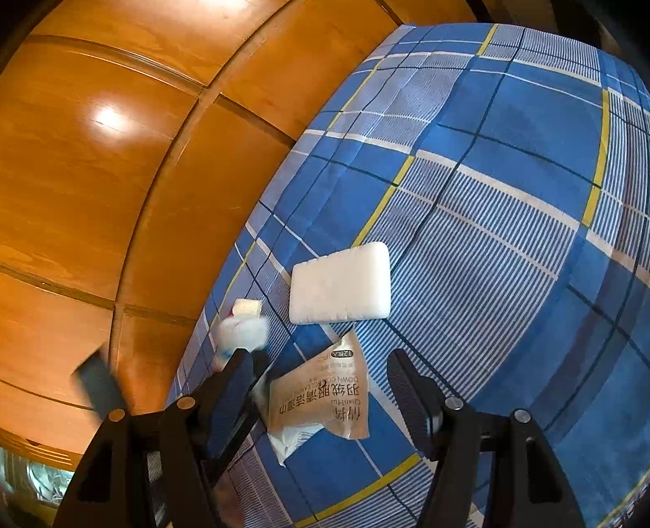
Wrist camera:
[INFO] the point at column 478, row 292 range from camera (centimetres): 13.6
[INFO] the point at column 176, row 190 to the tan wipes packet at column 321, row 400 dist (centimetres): 34.9
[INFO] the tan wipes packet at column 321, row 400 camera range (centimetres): 14.9
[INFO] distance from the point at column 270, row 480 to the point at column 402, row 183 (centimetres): 32.2
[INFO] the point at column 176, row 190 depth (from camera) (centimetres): 32.7
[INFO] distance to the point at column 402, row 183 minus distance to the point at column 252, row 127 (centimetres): -13.7
